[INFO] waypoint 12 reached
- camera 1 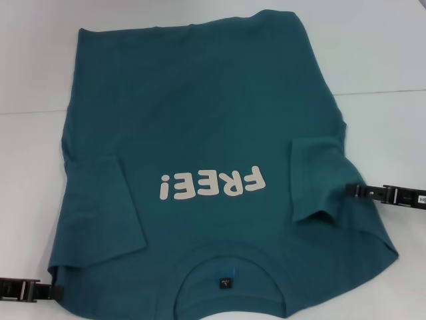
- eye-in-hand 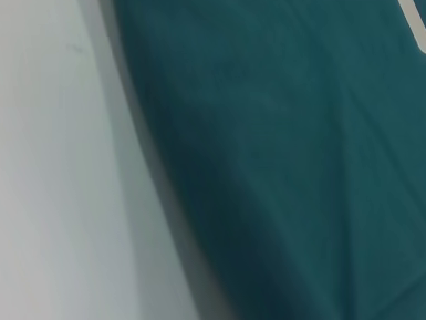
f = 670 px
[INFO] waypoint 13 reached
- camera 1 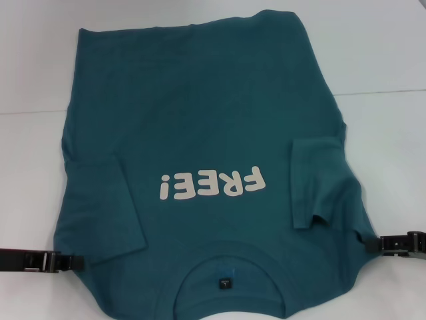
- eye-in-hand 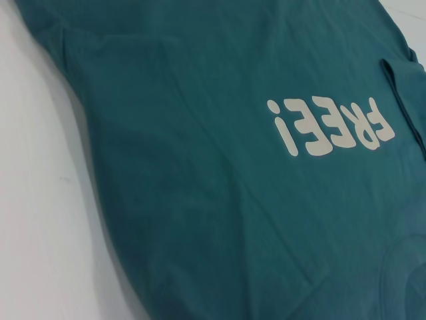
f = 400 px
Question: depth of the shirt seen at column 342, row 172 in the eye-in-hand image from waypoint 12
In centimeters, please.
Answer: 23.8

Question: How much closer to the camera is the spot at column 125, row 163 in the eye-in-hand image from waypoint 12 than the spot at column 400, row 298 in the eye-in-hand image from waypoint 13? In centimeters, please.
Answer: 8.2

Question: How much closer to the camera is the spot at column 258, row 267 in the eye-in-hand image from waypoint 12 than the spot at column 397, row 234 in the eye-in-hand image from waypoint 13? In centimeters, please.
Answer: 12.5

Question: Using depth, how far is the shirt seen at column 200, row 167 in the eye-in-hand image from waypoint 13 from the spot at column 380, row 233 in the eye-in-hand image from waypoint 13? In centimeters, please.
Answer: 16.3

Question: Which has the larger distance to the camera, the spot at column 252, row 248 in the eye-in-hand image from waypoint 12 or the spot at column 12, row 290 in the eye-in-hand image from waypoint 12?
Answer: spot at column 252, row 248 in the eye-in-hand image from waypoint 12

